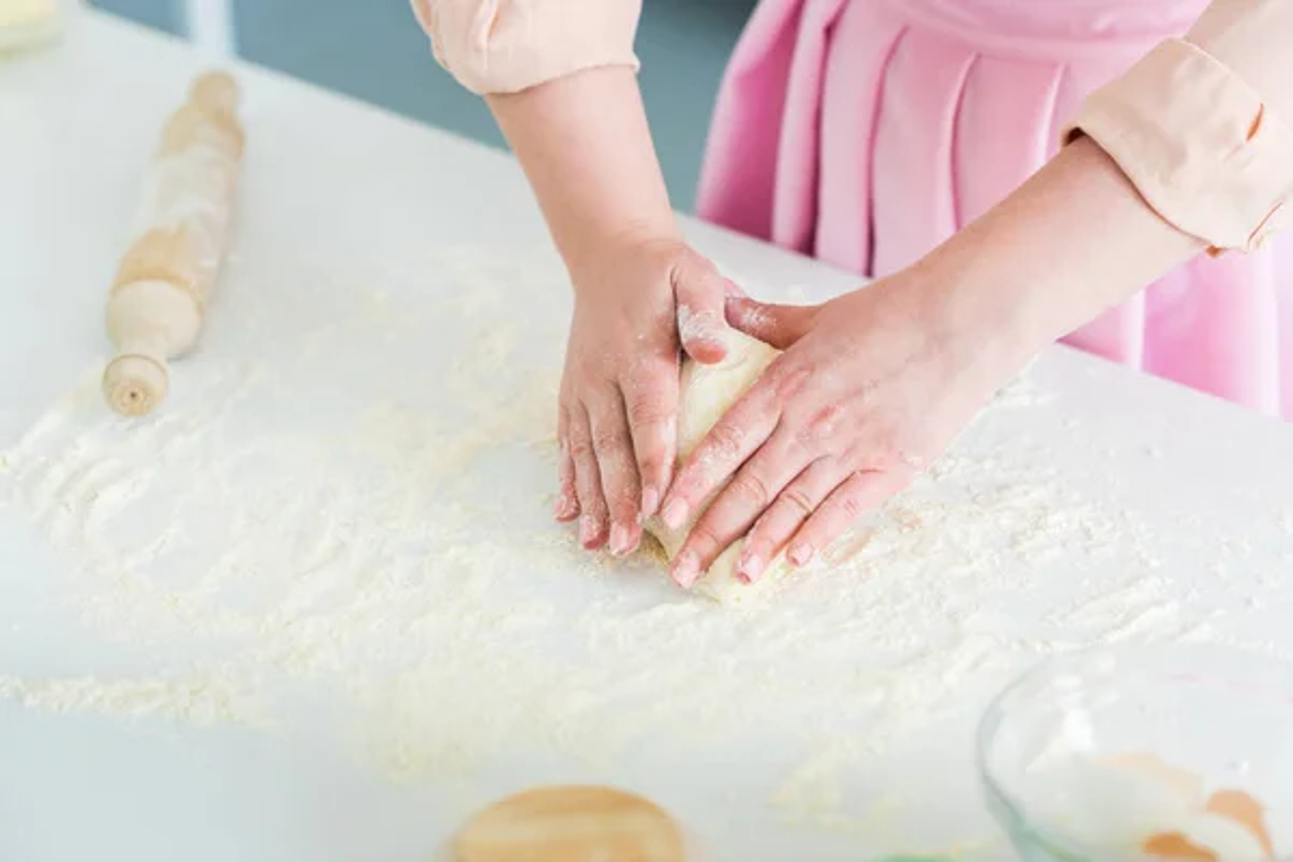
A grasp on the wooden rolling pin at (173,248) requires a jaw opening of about 0.2 ft.
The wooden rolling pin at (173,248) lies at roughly 5.6 ft from the camera.
